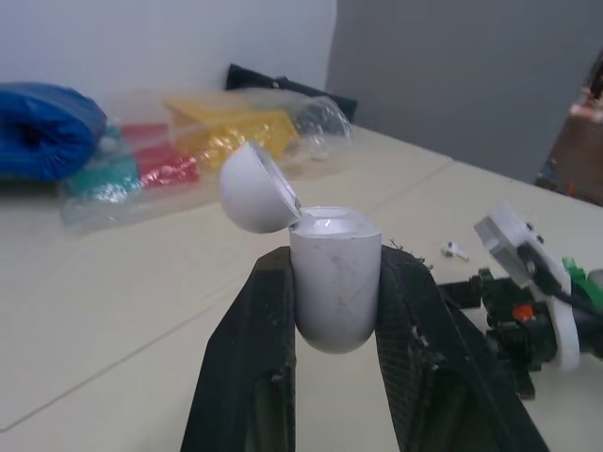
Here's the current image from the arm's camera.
3D dist the open-lidded earbud case at [332, 283] to pixel [322, 104] = 48.2 cm
the open-lidded earbud case at [332, 283] camera range = 7.6 cm
pixel [382, 287] depth from viewpoint = 8.0 cm
